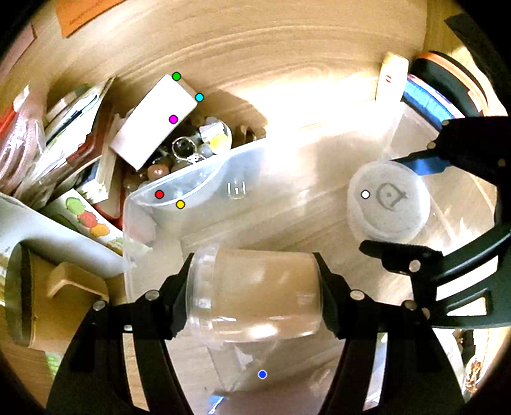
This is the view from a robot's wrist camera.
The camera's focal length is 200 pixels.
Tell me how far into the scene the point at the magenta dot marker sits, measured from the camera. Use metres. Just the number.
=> 0.122
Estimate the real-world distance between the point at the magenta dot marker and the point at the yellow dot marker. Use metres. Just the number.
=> 0.067
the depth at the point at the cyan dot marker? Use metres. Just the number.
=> 0.175
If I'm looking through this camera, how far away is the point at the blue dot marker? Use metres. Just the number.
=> 0.108
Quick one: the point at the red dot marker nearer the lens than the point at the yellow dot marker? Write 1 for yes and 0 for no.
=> 1
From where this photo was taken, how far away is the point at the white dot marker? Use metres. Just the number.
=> 0.119
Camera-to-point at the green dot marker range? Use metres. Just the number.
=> 0.152
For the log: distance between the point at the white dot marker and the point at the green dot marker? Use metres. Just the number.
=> 0.199
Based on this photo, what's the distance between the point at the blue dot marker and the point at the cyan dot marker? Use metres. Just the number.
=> 0.257
